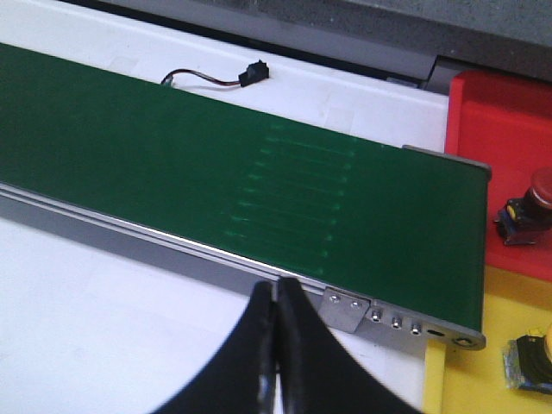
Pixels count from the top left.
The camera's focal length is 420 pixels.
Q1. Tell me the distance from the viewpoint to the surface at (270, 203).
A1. ~34.4 centimetres

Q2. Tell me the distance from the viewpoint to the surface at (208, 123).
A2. ~39.0 centimetres

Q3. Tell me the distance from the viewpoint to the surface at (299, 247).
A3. ~32.3 centimetres

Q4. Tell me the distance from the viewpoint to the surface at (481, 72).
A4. ~49.0 centimetres

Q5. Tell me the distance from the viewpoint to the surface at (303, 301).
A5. ~9.8 centimetres

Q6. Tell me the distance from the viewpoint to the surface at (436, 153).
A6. ~37.8 centimetres

